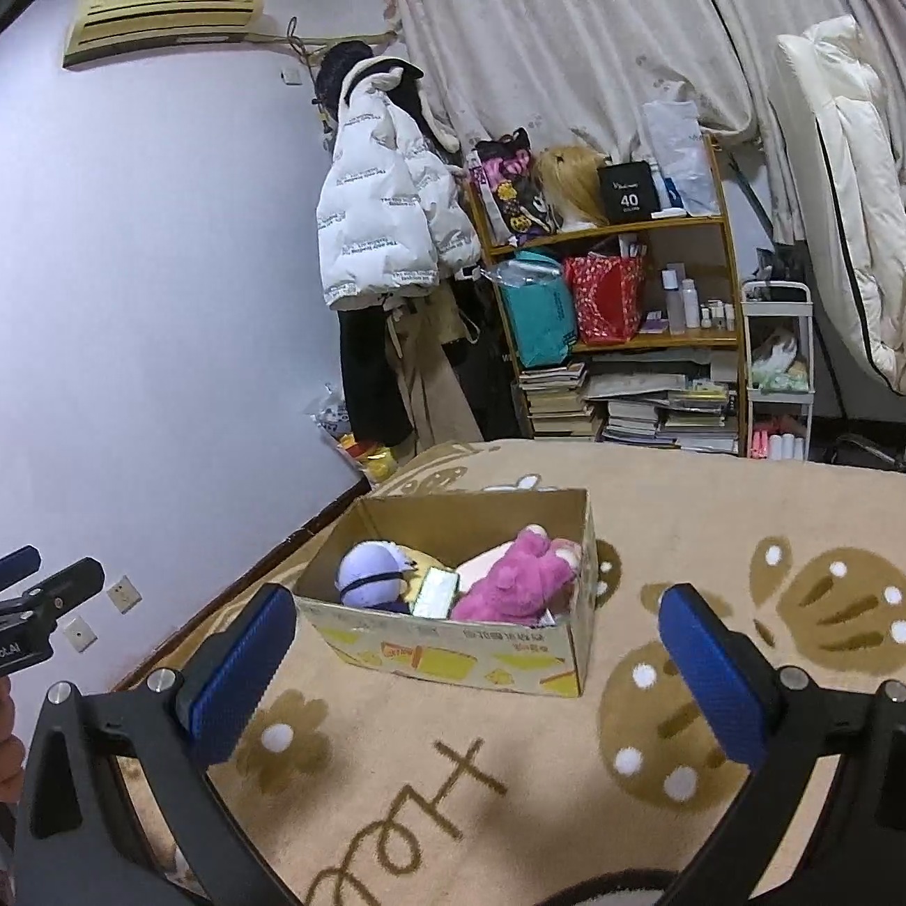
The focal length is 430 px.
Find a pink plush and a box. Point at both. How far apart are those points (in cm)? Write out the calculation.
Pink plush: at (516, 592), depth ≈ 29.4 cm
Box: at (458, 527), depth ≈ 42.9 cm
Difference in the image plane ≈ 5.4 cm
Depth difference = 42.9 − 29.4 = 13.5 cm
Straight-line distance = √(difference in the image plane² + depth difference²) = √(5.4² + 13.5²) = 14.5 cm
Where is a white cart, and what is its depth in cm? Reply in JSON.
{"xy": [752, 306], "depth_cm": 85.5}
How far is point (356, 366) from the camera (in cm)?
122.5
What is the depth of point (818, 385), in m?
1.056
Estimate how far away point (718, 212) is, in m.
0.803
